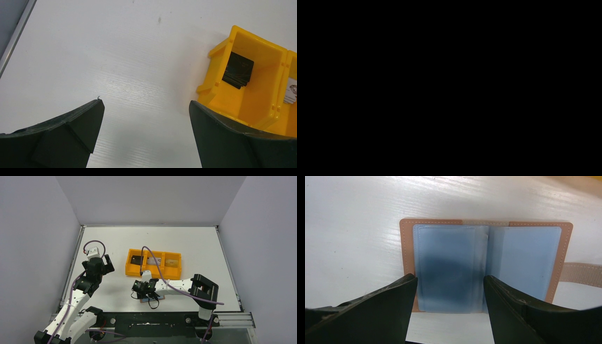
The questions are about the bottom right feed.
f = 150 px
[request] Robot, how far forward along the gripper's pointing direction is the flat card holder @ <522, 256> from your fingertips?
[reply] 1.8 cm.
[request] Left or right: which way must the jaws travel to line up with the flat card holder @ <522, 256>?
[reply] Right.
